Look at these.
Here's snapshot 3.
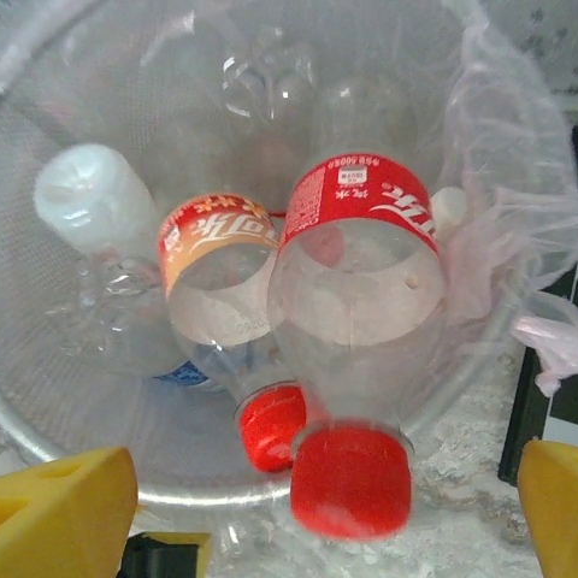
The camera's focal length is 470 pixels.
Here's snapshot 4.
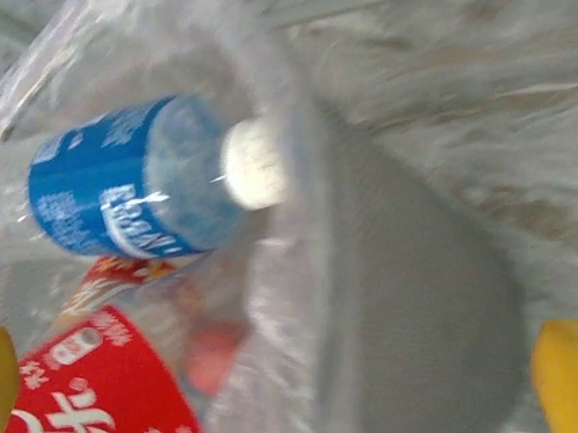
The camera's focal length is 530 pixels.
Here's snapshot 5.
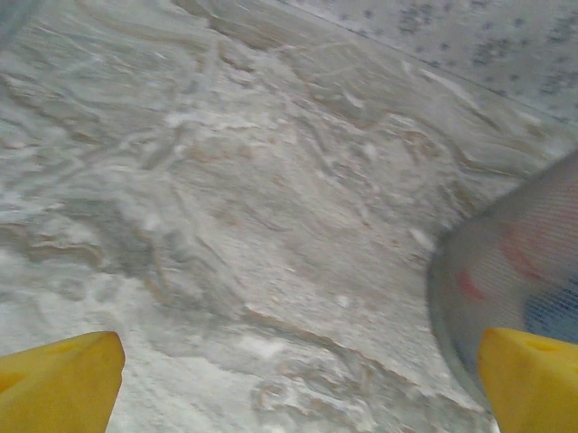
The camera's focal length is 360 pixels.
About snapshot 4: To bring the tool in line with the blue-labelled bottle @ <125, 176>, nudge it left.
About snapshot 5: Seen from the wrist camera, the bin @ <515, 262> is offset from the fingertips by six inches to the right.
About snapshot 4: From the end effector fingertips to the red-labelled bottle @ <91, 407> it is three inches.
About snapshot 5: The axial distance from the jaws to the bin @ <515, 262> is six inches.
